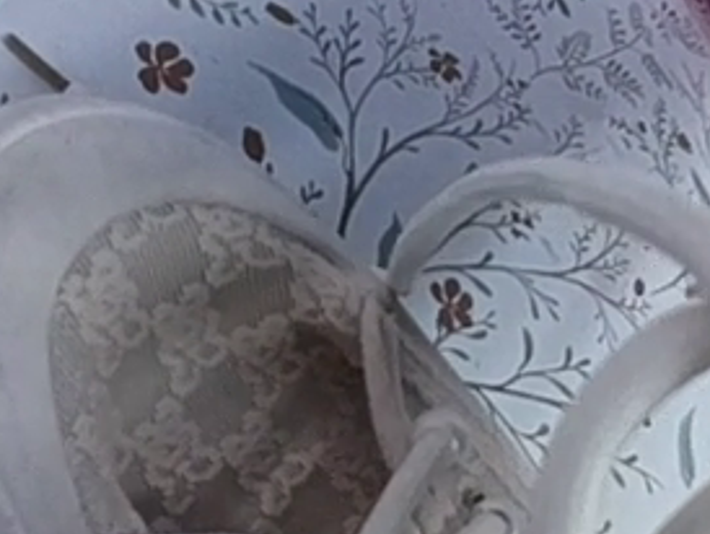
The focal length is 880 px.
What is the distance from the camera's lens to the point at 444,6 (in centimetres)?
29.4

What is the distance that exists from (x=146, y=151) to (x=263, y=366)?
41mm

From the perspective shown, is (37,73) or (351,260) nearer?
(351,260)

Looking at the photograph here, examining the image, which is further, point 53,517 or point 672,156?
point 672,156

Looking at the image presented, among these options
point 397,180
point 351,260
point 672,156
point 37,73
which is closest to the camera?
point 351,260

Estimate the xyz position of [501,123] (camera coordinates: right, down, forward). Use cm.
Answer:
(4.8, -4.7, 28.3)

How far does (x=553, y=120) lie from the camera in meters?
0.30

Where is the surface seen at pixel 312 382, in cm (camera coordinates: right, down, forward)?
(-0.8, 2.0, 15.4)

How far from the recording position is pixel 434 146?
256 millimetres

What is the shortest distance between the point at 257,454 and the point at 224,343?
1.9cm

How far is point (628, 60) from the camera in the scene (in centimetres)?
36.7

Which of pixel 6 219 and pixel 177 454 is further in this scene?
pixel 177 454

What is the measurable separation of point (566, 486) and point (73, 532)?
0.215 ft

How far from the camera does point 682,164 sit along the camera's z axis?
1.156ft

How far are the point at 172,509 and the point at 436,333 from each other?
11.0 cm

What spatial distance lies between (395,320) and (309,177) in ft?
0.26

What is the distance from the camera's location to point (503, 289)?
247 mm

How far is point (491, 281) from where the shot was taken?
0.24 meters

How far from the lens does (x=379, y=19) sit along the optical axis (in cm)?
26.9

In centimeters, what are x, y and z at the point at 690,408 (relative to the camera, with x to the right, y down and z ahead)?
(11.2, 4.8, 27.8)

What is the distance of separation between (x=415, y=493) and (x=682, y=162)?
10.82 inches

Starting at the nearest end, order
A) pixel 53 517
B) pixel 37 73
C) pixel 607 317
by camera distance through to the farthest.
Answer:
1. pixel 53 517
2. pixel 37 73
3. pixel 607 317

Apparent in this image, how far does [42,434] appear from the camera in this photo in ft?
0.34
